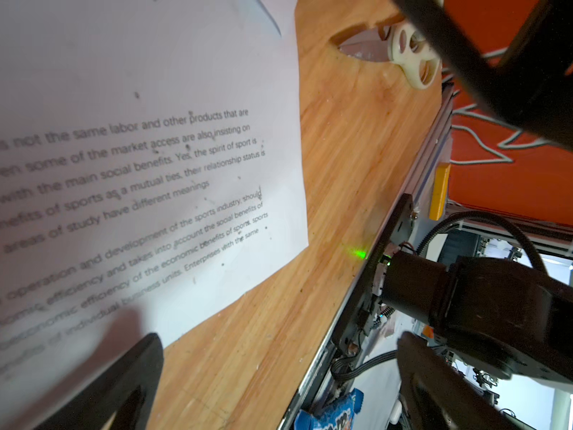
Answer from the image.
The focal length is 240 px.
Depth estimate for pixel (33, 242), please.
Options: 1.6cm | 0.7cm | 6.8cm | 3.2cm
6.8cm
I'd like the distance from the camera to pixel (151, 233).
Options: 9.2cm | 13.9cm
9.2cm
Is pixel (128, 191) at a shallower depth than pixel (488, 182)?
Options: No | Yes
Yes
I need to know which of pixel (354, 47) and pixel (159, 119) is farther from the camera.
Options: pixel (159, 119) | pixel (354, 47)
pixel (354, 47)
